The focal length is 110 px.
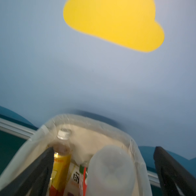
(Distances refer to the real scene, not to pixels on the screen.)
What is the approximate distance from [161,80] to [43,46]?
34.2 centimetres

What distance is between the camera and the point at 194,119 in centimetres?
32.6

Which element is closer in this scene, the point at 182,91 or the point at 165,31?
the point at 165,31

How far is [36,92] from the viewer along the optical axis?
0.41 metres

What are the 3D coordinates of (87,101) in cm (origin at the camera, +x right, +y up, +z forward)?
(-3.5, -0.9, 38.2)

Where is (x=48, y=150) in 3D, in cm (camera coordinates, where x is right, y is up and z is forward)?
(-4.1, -4.1, 9.6)

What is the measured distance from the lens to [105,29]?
0.838 ft

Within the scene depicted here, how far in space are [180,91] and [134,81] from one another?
125 mm

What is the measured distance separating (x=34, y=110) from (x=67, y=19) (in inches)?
13.99

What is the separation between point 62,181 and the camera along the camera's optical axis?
0.29m

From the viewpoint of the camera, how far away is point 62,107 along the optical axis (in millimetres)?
423

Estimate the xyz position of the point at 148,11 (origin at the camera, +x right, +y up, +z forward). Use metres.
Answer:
(0.109, 0.173, 0.219)

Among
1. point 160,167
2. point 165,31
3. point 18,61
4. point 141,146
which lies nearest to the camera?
point 160,167

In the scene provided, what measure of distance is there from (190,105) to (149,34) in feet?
0.74

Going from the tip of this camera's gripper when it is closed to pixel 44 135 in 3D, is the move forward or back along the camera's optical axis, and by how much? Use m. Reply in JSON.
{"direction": "forward", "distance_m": 0.158}

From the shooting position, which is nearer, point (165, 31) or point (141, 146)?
point (165, 31)

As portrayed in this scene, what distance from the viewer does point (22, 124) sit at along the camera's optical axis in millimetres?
525

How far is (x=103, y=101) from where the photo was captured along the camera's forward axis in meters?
0.37

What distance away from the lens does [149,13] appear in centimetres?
22.0

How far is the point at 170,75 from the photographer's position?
0.28 metres

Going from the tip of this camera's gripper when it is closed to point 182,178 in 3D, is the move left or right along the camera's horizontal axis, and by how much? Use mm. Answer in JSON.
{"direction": "right", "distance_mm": 45}

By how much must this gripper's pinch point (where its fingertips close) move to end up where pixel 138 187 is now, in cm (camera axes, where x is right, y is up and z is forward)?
(7.8, -12.1, 12.9)

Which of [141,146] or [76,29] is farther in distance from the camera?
[141,146]

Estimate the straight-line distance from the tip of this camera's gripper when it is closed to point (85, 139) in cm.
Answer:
24.1

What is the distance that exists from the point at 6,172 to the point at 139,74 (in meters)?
0.33

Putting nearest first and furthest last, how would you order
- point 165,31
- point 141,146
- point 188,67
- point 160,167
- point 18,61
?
point 160,167 → point 165,31 → point 188,67 → point 18,61 → point 141,146

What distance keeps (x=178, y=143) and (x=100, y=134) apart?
292 mm
